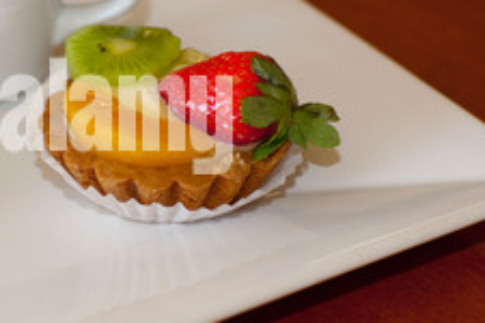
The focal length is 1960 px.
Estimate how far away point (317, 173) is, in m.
0.579
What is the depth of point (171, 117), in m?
0.559
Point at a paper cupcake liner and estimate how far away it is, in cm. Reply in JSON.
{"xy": [151, 209], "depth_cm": 55.3}
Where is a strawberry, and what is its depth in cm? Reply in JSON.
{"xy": [246, 104], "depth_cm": 54.8}
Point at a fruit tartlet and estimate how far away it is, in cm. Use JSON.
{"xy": [175, 123], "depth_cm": 55.7}
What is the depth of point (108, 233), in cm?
55.9
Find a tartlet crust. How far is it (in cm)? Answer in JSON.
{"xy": [160, 175], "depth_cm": 55.1}
